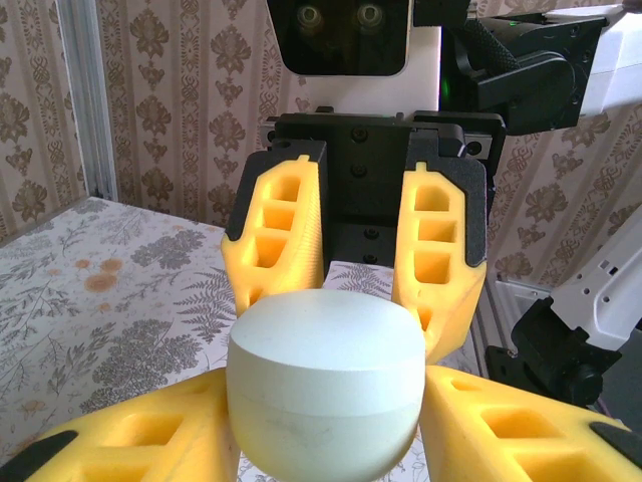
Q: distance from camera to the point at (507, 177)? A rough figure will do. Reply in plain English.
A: The point at (507, 177) is at a depth of 0.64 metres.
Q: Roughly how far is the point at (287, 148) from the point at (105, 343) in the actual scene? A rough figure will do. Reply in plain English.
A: In the real scene, the point at (287, 148) and the point at (105, 343) are separated by 0.43 metres, point to point.
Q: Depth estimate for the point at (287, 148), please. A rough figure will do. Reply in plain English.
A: The depth of the point at (287, 148) is 0.14 metres.
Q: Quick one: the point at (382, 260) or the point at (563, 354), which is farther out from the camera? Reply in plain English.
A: Of the point at (563, 354) and the point at (382, 260), the one farther from the camera is the point at (563, 354).
